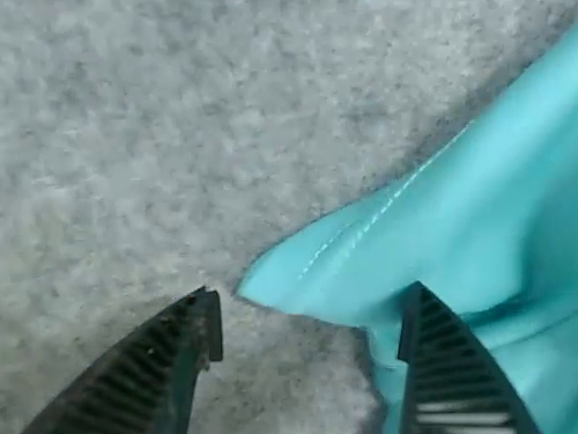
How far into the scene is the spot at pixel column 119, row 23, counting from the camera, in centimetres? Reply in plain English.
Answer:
Along the camera's viewing axis, the spot at pixel column 119, row 23 is 11.8 centimetres out.
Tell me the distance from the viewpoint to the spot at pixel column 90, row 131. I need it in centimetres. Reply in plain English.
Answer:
Relative to the camera, the spot at pixel column 90, row 131 sits at a depth of 12.4 centimetres.
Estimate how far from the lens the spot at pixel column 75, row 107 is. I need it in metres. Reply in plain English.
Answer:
Measured from the camera, the spot at pixel column 75, row 107 is 0.122 metres away.
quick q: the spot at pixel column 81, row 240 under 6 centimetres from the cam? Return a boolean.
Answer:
False
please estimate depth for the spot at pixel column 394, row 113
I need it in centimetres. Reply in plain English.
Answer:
The range from the camera to the spot at pixel column 394, row 113 is 13.3 centimetres.
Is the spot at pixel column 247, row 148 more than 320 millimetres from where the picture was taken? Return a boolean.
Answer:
False
